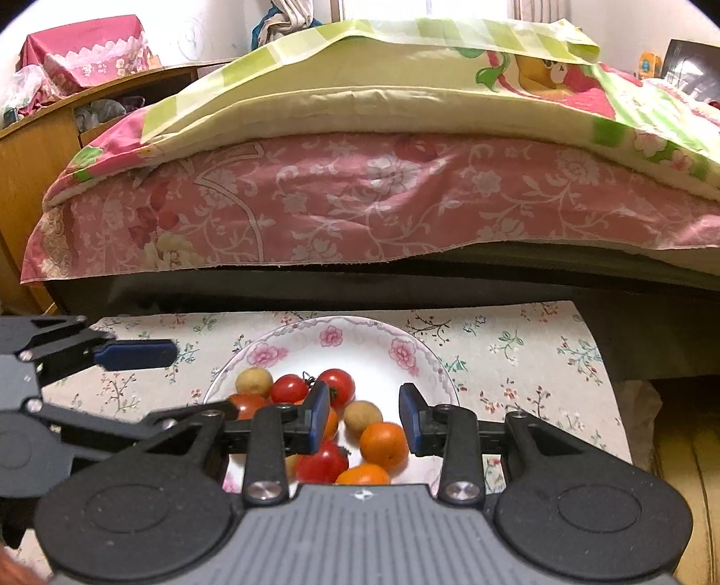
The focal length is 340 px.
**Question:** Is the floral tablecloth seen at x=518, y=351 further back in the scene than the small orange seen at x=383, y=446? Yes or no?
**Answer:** yes

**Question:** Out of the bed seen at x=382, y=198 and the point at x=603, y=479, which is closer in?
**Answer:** the point at x=603, y=479

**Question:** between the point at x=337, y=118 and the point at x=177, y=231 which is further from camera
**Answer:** the point at x=177, y=231

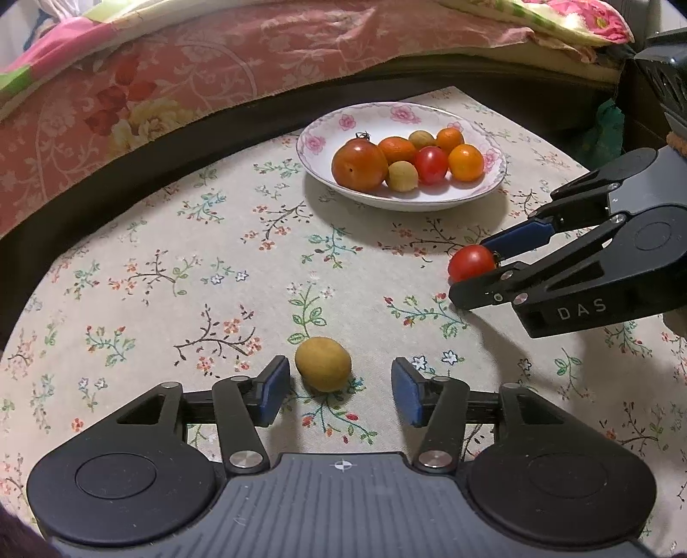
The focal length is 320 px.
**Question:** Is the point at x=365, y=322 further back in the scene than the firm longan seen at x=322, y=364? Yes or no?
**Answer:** yes

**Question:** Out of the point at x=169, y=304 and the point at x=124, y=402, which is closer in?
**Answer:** the point at x=124, y=402

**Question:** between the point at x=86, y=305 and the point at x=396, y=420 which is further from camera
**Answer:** the point at x=86, y=305

